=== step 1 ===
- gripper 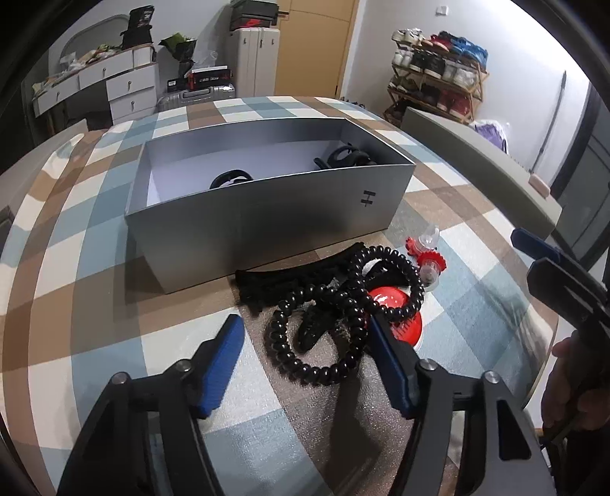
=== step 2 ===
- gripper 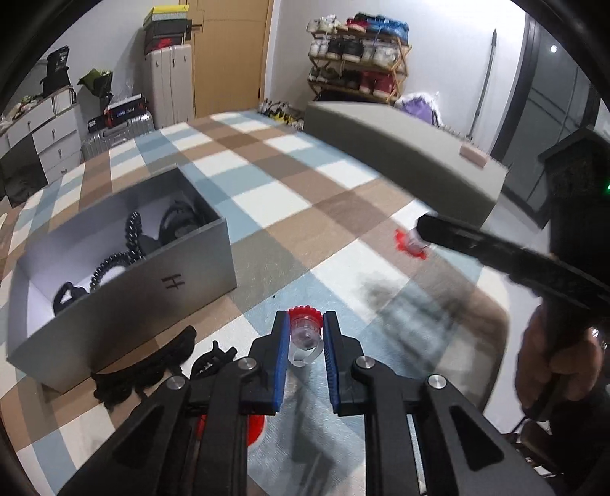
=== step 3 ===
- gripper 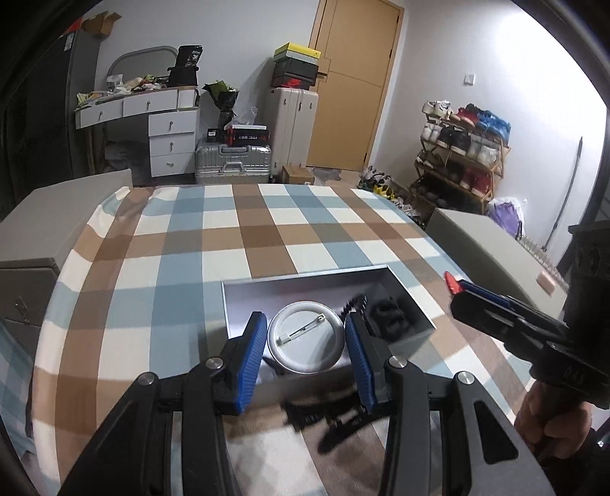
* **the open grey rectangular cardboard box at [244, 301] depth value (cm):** 21.7
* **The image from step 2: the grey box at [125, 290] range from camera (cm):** 9.9
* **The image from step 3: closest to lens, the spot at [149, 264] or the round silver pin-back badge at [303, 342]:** round silver pin-back badge at [303, 342]
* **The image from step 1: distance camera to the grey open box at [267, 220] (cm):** 12.6
